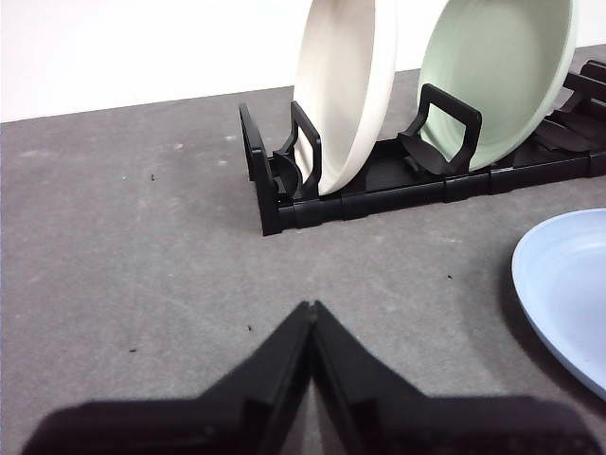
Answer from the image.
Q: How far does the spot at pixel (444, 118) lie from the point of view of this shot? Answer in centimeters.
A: It's 45.7 centimeters away.
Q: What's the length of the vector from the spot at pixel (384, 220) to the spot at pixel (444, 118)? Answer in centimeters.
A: It's about 15.6 centimeters.
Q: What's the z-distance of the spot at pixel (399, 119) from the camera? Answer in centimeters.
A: I'd say 57.0 centimeters.
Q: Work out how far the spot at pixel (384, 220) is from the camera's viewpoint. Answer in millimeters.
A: It's 376 millimeters away.
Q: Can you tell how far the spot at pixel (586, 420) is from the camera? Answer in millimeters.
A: Depth: 216 millimeters.
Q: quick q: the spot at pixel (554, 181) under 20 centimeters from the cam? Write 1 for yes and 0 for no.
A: 0
